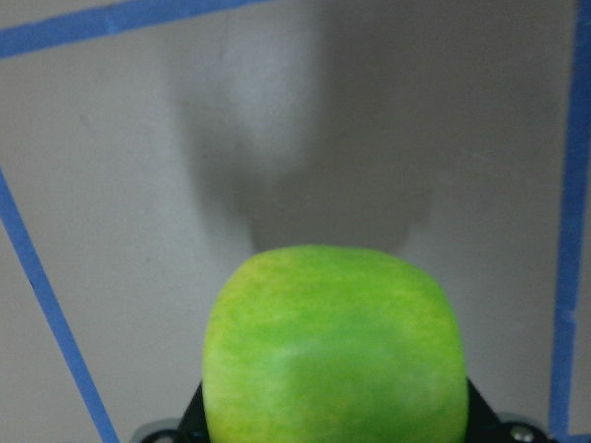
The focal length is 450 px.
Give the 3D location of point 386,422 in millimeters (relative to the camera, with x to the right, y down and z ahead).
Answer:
(22, 49, 111)

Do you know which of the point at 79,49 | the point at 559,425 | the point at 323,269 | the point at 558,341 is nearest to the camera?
the point at 323,269

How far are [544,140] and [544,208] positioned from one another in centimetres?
2.9

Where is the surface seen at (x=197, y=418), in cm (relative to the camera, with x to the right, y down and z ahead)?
(-2.5, 5.1, 11.7)

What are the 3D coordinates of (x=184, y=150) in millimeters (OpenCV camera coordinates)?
(-45, -29, 186)

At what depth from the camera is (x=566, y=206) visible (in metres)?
0.19

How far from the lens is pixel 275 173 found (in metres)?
0.19

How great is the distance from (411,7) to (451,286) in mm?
118

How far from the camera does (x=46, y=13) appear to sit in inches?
6.59

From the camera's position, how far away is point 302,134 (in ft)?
0.60

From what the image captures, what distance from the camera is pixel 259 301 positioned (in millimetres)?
143

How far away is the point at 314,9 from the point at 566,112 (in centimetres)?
10.3

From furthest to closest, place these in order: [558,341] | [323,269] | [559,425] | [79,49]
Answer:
[559,425] → [558,341] → [79,49] → [323,269]

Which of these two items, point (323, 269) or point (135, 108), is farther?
point (135, 108)

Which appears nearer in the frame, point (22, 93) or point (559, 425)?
point (22, 93)

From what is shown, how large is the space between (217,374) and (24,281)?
0.14 meters

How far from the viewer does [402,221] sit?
19.4 cm

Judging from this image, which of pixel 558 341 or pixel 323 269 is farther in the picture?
pixel 558 341

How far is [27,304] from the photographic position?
0.22m

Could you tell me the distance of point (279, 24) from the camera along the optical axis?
16.5 centimetres

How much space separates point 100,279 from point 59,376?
0.07 metres

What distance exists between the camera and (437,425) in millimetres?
124

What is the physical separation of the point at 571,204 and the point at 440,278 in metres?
0.06
